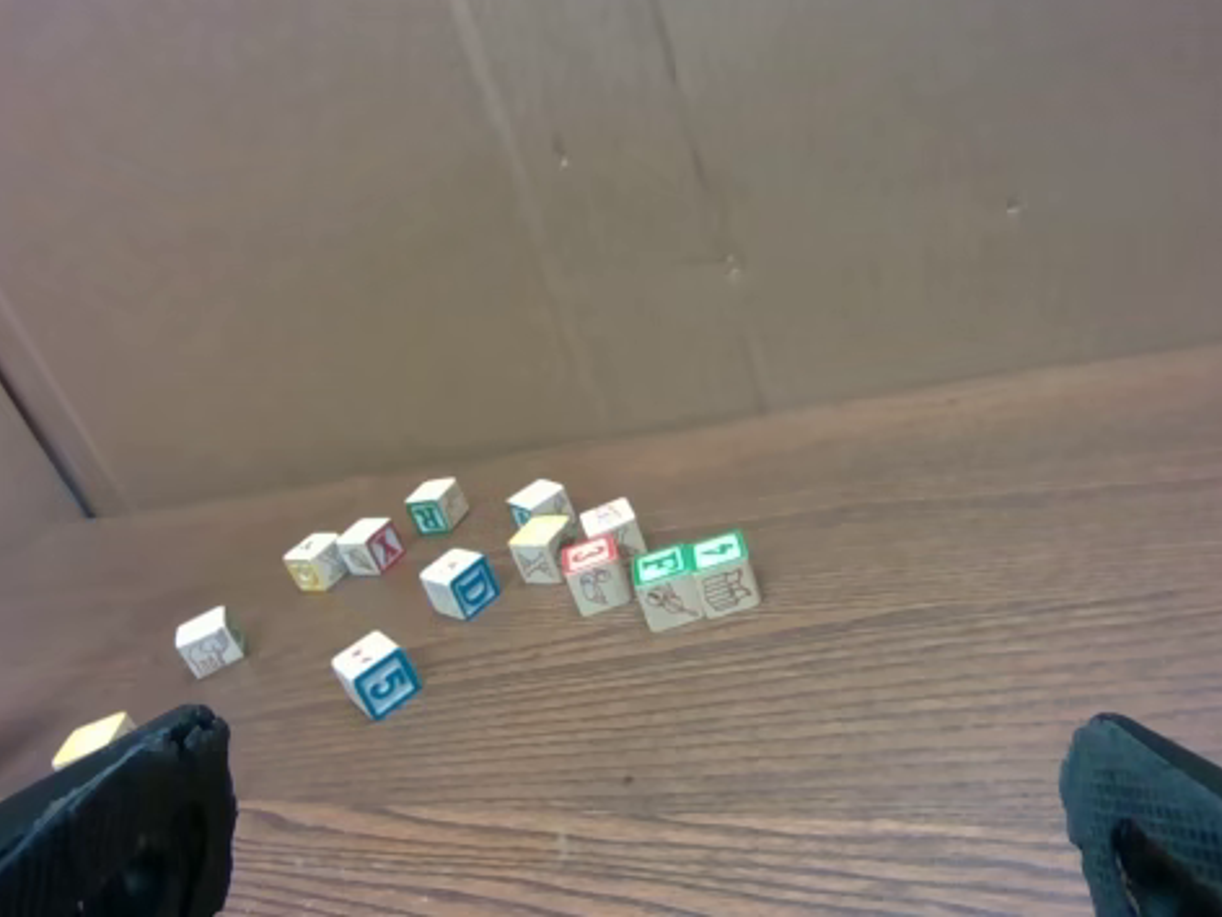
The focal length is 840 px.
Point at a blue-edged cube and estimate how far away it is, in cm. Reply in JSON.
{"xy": [374, 669], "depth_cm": 44.0}
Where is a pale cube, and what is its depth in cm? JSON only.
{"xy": [591, 563], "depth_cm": 46.5}
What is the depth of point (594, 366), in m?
0.68
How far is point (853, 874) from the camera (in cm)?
28.4
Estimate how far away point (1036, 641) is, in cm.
35.4
